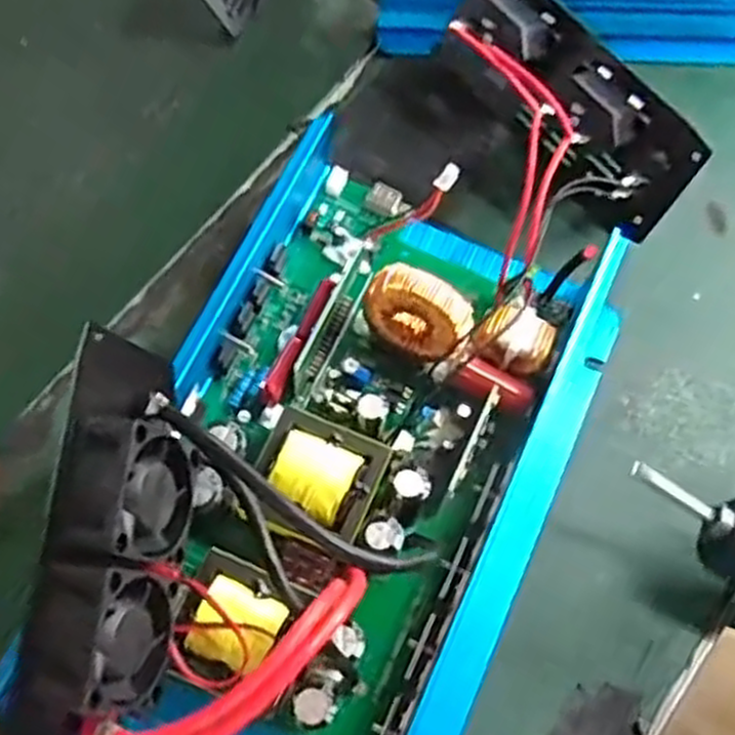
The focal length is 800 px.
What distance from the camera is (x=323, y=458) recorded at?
11.32 inches

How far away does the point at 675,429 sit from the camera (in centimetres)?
35.6

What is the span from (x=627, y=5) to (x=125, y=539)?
0.36 m

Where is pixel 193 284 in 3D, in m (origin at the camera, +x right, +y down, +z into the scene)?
(-0.080, -0.037, 0.369)

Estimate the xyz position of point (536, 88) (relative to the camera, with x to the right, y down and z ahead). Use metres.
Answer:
(0.068, -0.111, 0.338)

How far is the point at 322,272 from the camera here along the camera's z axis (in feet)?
1.16

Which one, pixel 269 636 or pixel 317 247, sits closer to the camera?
pixel 269 636

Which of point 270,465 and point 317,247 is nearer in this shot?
point 270,465

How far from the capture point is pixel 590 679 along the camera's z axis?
0.31 metres

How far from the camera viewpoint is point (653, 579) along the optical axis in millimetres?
325

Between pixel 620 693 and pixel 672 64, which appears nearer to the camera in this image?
pixel 620 693

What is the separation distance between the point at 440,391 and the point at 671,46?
0.24 meters

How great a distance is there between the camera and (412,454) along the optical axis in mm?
320

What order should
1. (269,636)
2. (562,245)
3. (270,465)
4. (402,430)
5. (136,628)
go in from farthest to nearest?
(562,245), (402,430), (270,465), (269,636), (136,628)

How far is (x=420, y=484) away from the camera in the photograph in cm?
29.2

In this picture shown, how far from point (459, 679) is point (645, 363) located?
0.16m

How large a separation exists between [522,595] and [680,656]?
65 millimetres

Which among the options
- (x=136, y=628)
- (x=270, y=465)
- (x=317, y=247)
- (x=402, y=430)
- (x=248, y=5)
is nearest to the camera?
(x=136, y=628)

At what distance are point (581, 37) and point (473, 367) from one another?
0.16 meters

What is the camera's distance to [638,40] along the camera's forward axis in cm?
43.3

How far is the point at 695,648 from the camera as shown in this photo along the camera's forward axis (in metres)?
0.31

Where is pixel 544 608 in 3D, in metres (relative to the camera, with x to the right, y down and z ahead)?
(0.072, 0.098, 0.321)

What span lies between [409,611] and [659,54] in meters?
0.32
